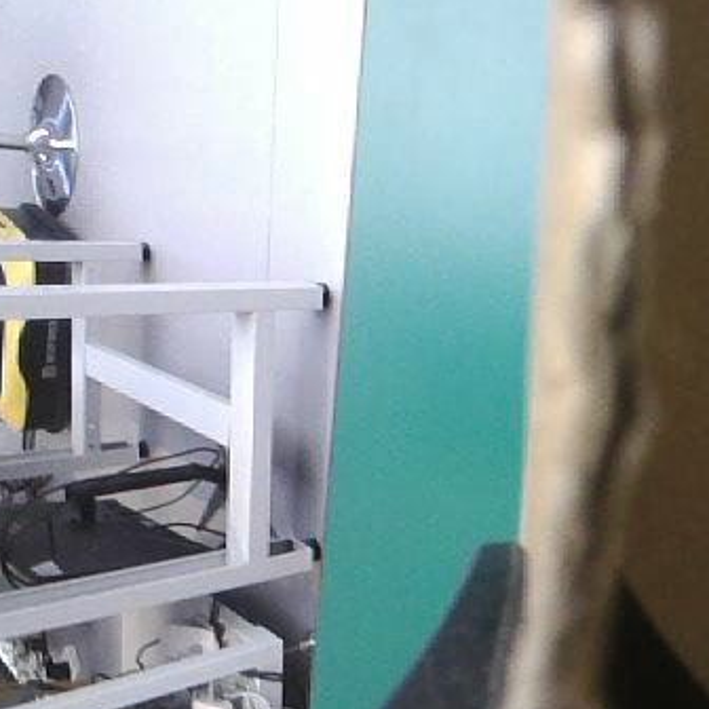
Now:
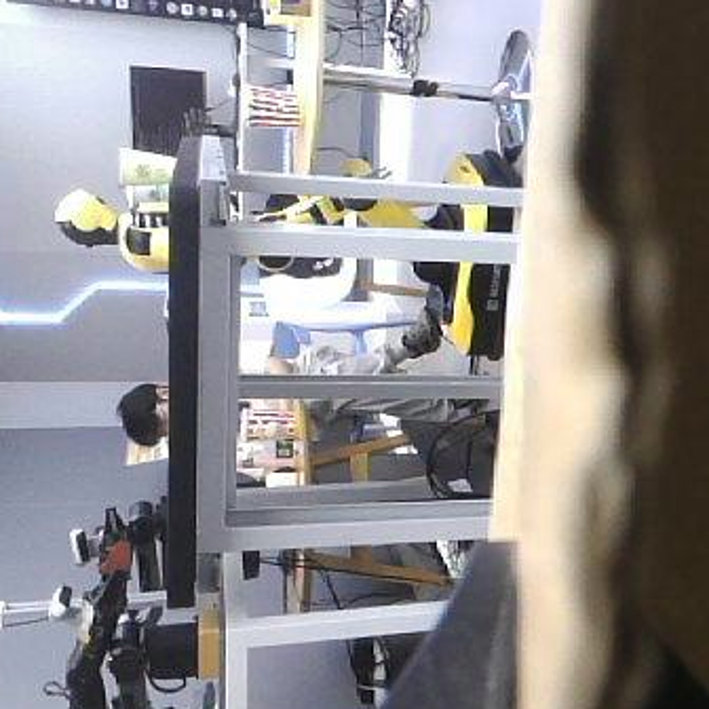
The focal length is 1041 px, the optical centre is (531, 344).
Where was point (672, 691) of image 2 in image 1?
on the gripper
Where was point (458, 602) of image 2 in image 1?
on the gripper
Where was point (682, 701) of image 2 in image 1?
on the gripper
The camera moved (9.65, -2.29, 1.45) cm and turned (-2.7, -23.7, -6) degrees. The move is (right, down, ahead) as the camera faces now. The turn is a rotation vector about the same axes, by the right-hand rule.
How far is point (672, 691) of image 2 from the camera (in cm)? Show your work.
Same point in image 1: it moves with the camera, so can't triangulate
Estimated depth ≈ 8.4 cm
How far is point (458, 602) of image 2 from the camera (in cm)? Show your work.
Same point in image 1: it moves with the camera, so can't triangulate
Estimated depth ≈ 10.0 cm
